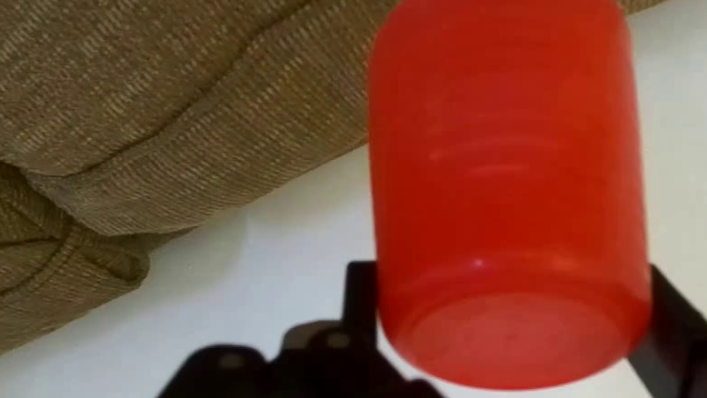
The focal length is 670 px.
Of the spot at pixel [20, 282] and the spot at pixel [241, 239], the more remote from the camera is the spot at pixel [241, 239].
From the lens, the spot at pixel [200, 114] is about 308 millimeters away.
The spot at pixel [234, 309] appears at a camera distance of 449 millimeters.
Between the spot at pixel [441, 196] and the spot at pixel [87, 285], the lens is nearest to the spot at pixel [441, 196].
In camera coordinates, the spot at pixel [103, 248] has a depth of 400 millimeters.
